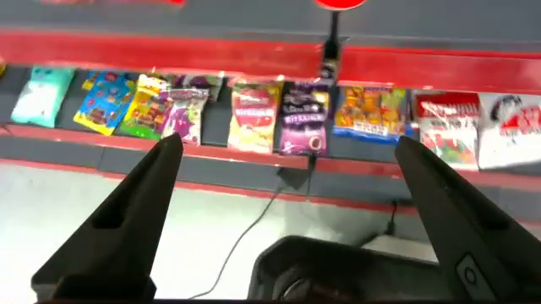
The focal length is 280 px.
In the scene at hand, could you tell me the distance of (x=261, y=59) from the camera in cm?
28.6

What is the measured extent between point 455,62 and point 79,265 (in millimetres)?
305

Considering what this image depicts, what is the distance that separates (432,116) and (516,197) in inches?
24.70

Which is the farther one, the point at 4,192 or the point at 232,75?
the point at 4,192

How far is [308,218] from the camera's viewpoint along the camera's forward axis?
1.092 m

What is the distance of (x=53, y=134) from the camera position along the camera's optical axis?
74.2 centimetres

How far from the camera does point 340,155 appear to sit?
651 mm

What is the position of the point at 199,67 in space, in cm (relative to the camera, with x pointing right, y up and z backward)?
(-8.2, 10.0, -31.3)

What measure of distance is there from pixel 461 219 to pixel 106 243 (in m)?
0.101

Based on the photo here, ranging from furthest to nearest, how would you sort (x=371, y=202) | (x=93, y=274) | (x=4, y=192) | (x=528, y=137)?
(x=4, y=192), (x=371, y=202), (x=528, y=137), (x=93, y=274)

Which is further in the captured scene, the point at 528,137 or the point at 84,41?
the point at 528,137

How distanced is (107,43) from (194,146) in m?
0.427

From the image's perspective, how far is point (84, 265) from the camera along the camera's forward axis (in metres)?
0.066

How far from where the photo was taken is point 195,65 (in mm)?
312

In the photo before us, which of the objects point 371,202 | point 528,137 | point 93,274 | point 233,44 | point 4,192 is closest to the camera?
point 93,274

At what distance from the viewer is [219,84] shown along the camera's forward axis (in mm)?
739

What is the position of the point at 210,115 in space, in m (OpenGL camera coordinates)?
(-0.161, 0.109, -0.734)

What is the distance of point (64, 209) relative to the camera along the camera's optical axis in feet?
4.034

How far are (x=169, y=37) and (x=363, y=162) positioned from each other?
19.67 inches

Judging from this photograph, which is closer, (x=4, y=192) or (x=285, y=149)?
(x=285, y=149)

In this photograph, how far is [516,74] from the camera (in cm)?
24.9

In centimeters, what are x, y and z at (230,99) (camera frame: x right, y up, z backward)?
(-10.7, 15.1, -73.2)

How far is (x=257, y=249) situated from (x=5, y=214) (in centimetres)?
118.7
